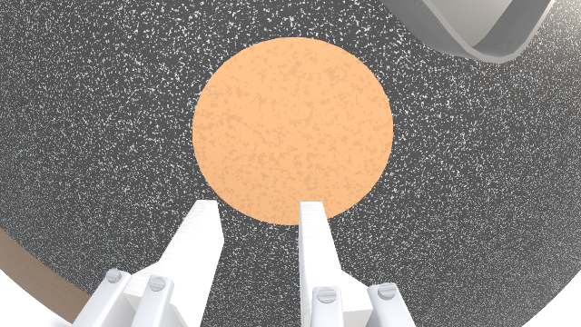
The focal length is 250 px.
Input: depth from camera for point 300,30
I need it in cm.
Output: 10.2 cm
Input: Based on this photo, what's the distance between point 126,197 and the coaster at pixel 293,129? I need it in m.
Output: 0.118 m
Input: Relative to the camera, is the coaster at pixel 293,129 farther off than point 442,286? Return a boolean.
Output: false
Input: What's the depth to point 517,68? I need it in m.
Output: 0.105 m
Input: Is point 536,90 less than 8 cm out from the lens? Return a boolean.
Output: false
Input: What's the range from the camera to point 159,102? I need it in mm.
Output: 115 mm
